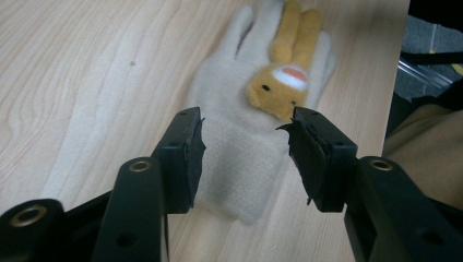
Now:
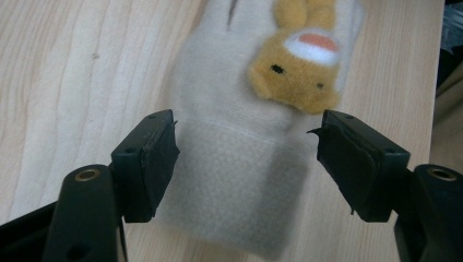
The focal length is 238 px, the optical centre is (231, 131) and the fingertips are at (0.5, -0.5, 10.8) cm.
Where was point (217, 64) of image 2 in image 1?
[225, 80]
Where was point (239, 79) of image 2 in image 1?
[239, 92]
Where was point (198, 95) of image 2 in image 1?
[209, 100]
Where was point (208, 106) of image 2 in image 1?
[215, 108]
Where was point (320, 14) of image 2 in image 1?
[301, 57]
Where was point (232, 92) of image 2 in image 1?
[233, 100]
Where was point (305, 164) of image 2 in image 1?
[279, 157]
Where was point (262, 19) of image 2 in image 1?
[260, 54]
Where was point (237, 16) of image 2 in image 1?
[243, 50]
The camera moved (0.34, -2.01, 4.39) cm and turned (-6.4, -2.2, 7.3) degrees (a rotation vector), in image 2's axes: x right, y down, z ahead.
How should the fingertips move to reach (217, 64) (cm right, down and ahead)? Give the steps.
In image 1: (225, 80)
Lens distortion: small
With the camera's turn undone = (225, 80) rotated by (6.4, 2.2, -7.3) degrees = (226, 52)
Parallax in y = 52 - 64 = -12 px
Pixels from centre = 52 - 131 = -79 px
Depth = (focal length * move down - pixels from centre * move ahead) / parallax = (238 * (-2.01) - (-79) * 4.39) / (-12) = (-478.38 - (-346.81)) / (-12) = -131.57 / (-12) = 11.0 cm
Right of the camera = (x - centre x) * depth / focal length = (217 - 231) * 11.0 / 238 = -0.6 cm
Down from the camera = (y - centre y) * depth / focal length = (64 - 131) * 11.0 / 238 = -3.1 cm
From the fingertips = (right, down, depth) - fingertips = (-0.6, -3.1, 11.0) - (0.5, -0.5, 10.8) = (-1.1, -2.6, 0.2) cm
Between the fingers? no
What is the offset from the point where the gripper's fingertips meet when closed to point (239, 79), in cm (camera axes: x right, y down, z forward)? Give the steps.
In image 1: (239, 92)
Lens distortion: small
With the camera's turn undone = (239, 92) rotated by (6.4, 2.2, -7.3) degrees = (242, 63)
Parallax in y = 63 - 79 = -16 px
Pixels from centre = 63 - 131 = -68 px
Depth = (focal length * move down - pixels from centre * move ahead) / parallax = (238 * (-2.01) - (-68) * 4.39) / (-16) = (-478.38 - (-298.52)) / (-16) = -179.86 / (-16) = 11.2 cm
Right of the camera = (x - centre x) * depth / focal length = (239 - 231) * 11.2 / 238 = 0.4 cm
Down from the camera = (y - centre y) * depth / focal length = (79 - 131) * 11.2 / 238 = -2.4 cm
From the fingertips = (right, down, depth) - fingertips = (0.4, -2.4, 11.2) - (0.5, -0.5, 10.8) = (-0.1, -1.9, 0.4) cm
Between the fingers? maybe
